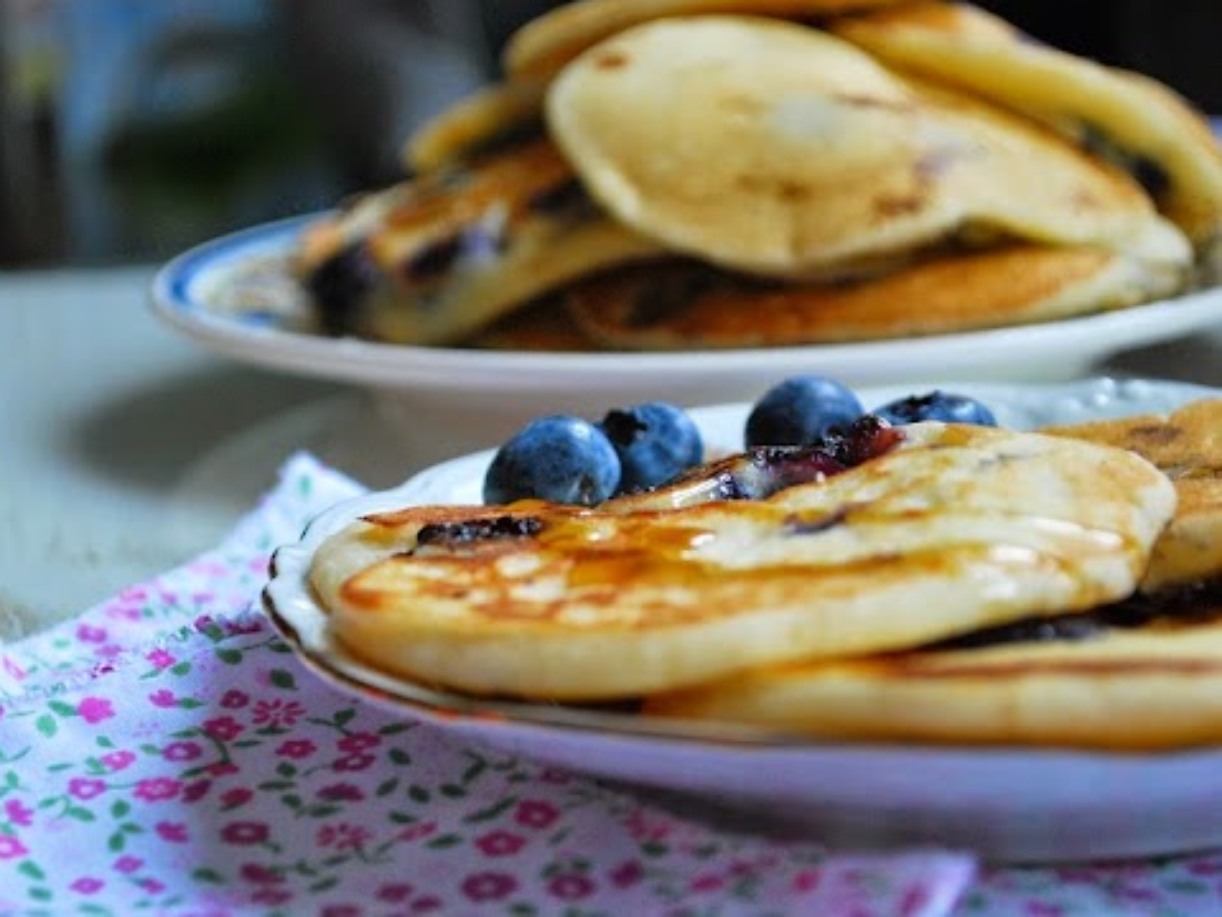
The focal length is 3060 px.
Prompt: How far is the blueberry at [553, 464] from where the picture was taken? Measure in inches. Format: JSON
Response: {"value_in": 16.0}

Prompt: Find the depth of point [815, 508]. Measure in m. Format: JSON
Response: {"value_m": 0.344}

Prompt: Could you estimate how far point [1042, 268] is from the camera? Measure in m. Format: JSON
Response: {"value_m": 0.545}

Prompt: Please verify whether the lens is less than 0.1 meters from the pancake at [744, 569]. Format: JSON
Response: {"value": false}

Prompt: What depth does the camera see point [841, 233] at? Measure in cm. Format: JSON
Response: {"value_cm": 53.5}

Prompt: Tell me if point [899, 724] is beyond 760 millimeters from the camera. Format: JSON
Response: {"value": false}

